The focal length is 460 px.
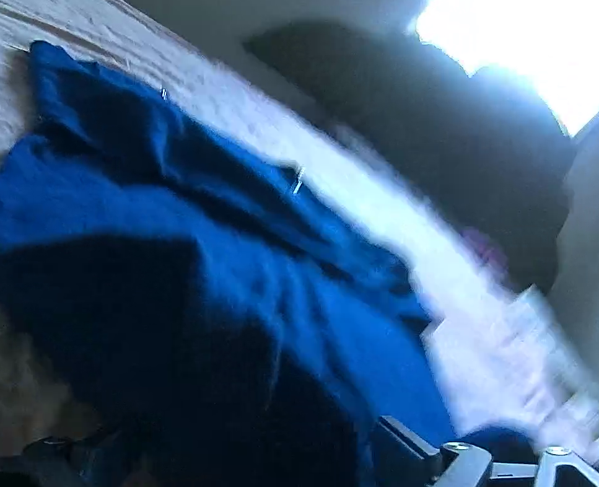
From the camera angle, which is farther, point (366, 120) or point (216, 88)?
point (366, 120)

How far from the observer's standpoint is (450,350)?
538mm

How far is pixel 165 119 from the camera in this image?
0.328 metres

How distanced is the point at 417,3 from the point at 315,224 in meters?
1.580

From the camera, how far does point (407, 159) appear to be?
1932 mm

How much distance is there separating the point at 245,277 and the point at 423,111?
1722 millimetres

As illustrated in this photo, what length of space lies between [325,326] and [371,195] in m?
0.583

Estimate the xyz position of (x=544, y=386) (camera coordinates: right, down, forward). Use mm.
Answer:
(506, 271, 817)

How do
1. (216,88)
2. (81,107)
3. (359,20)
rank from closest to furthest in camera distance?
(81,107)
(216,88)
(359,20)

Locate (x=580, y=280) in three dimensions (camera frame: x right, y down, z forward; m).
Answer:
(1.625, 0.156, 2.315)

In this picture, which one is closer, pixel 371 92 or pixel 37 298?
pixel 37 298

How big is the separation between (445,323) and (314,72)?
133.1cm

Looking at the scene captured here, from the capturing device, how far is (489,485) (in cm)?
8.1

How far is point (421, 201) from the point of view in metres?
1.606

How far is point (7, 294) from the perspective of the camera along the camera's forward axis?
13.9cm

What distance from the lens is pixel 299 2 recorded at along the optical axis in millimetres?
1540

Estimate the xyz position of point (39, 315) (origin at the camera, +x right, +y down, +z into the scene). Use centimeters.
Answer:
(-8.7, 2.2, 13.6)

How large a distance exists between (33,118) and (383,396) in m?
0.312

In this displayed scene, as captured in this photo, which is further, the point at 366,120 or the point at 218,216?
the point at 366,120

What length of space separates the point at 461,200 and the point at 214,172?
1906 millimetres

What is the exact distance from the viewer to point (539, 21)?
5.578 feet

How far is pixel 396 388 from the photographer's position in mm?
339

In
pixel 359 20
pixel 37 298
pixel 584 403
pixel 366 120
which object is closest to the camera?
pixel 37 298
